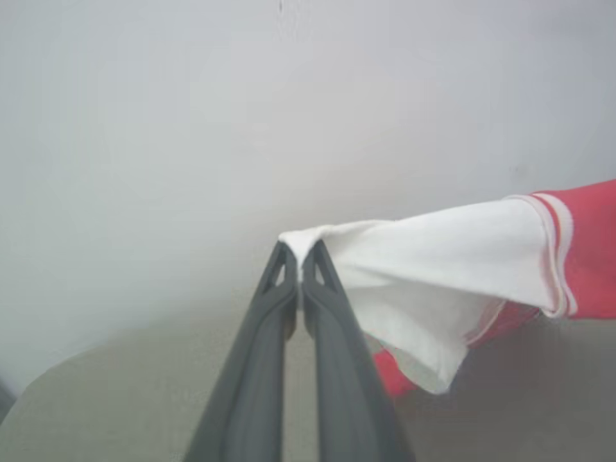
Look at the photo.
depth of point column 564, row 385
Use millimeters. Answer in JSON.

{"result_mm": 364}

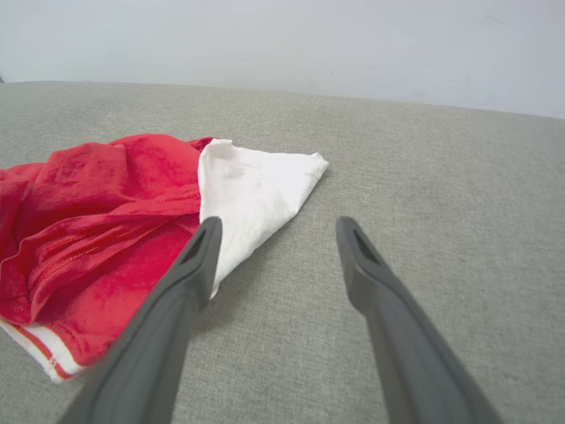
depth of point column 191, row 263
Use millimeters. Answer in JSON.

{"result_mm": 83}

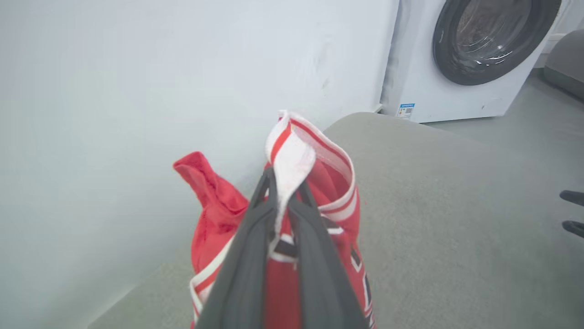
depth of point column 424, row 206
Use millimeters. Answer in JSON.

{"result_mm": 356}

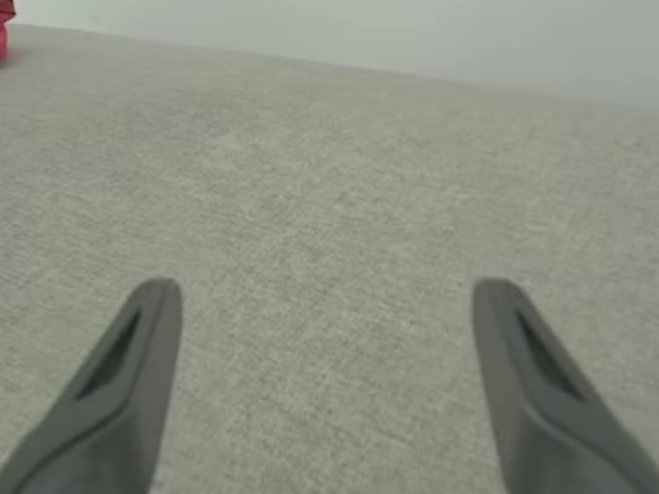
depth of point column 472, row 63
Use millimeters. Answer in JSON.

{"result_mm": 541}

